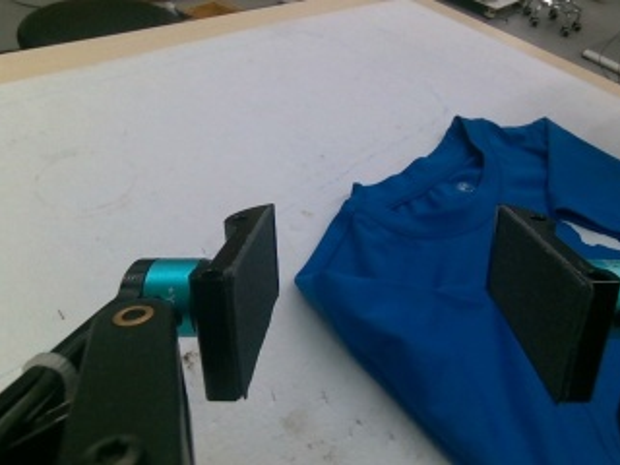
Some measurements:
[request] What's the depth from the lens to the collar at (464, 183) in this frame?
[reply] Roughly 28.0cm from the viewpoint.
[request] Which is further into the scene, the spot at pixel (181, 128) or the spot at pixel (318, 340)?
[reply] It would be the spot at pixel (181, 128).
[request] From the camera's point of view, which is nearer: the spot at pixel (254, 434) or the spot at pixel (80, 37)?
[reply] That's the spot at pixel (254, 434).
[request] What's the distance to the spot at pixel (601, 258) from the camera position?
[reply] 24.5cm, roughly.
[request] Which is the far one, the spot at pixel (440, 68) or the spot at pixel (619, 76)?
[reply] That would be the spot at pixel (619, 76).
